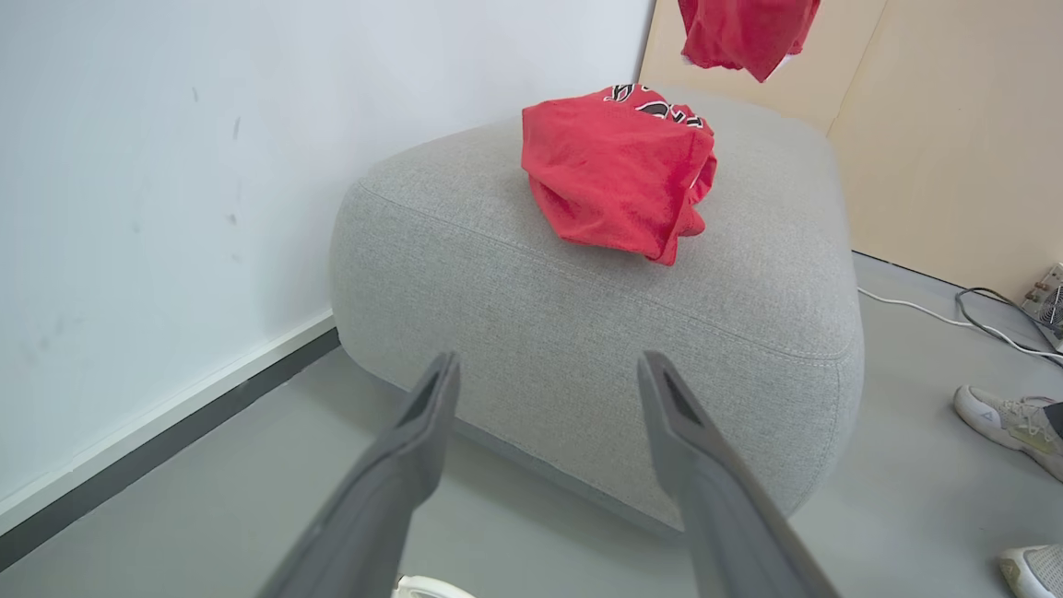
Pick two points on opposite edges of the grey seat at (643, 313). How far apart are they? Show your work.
Real size ≈ 54.0 cm
Edges: (351, 356), (855, 283)
Apparent size = √((855 − 351)² + (356 − 283)²) = 509 px
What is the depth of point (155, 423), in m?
0.463
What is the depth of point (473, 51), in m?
0.703
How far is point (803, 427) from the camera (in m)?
0.355
